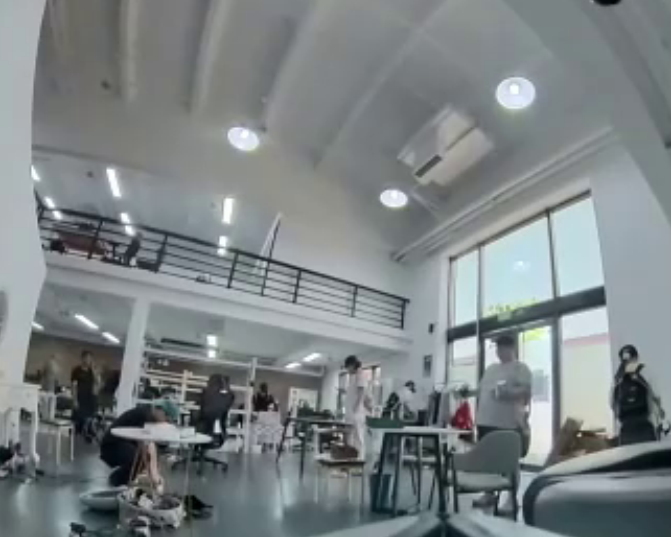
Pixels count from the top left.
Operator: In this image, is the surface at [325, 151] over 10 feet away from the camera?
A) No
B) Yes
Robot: B) Yes
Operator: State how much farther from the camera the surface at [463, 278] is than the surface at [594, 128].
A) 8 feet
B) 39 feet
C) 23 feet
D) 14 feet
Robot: A) 8 feet
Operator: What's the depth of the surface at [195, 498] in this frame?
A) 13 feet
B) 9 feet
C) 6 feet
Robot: C) 6 feet
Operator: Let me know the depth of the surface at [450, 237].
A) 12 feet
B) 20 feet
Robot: B) 20 feet
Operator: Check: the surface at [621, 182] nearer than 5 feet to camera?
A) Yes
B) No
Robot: B) No
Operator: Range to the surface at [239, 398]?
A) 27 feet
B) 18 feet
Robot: B) 18 feet
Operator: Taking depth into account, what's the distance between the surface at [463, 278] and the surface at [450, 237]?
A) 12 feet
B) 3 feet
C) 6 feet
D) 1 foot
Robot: B) 3 feet
